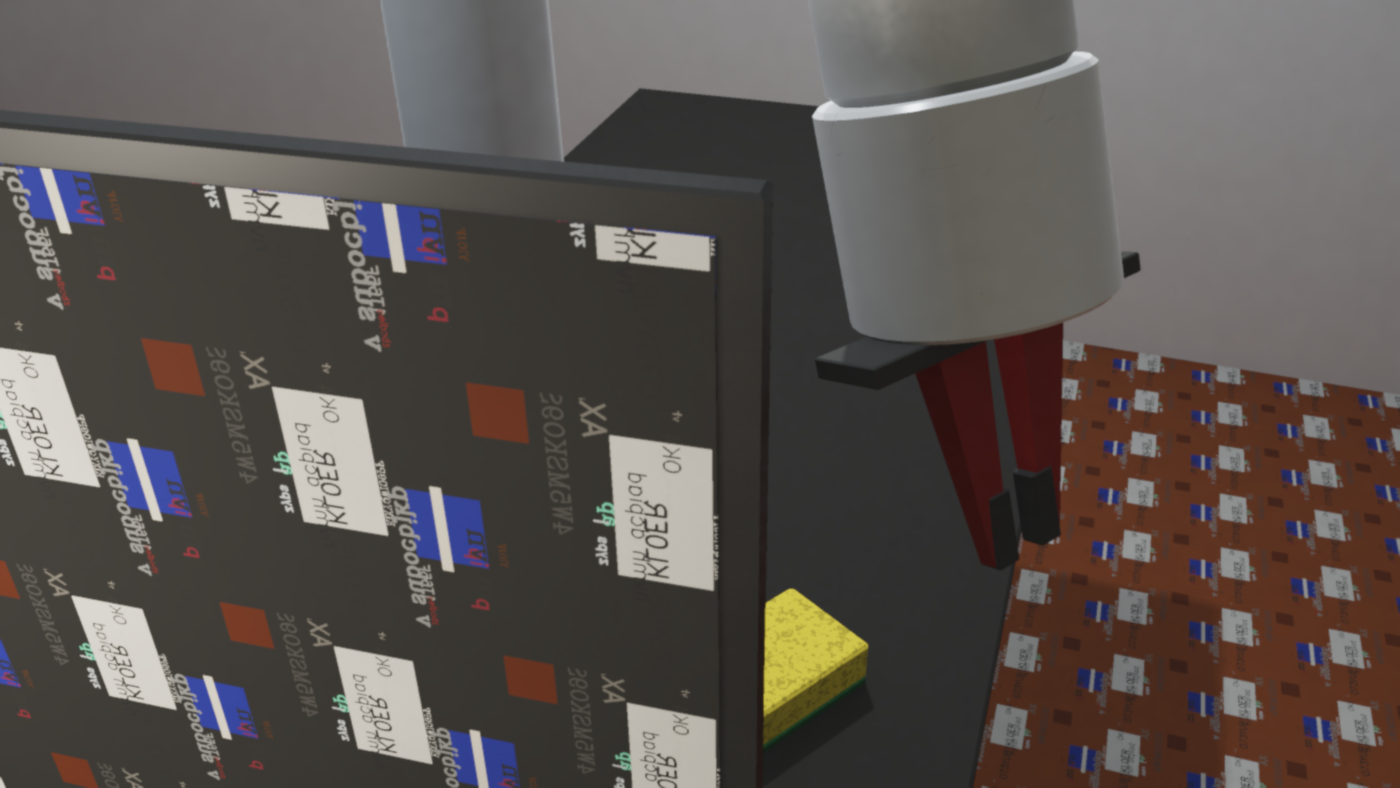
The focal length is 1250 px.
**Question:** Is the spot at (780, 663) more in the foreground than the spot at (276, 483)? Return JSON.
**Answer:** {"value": false}

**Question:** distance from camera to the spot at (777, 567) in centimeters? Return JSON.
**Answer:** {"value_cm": 87.4}

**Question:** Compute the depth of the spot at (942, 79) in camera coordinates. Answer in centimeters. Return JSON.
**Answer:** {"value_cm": 29.6}

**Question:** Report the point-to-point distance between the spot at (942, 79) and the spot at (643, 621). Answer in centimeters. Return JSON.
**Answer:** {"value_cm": 14.5}

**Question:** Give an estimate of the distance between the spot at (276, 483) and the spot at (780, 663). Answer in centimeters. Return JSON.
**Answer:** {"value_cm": 49.9}

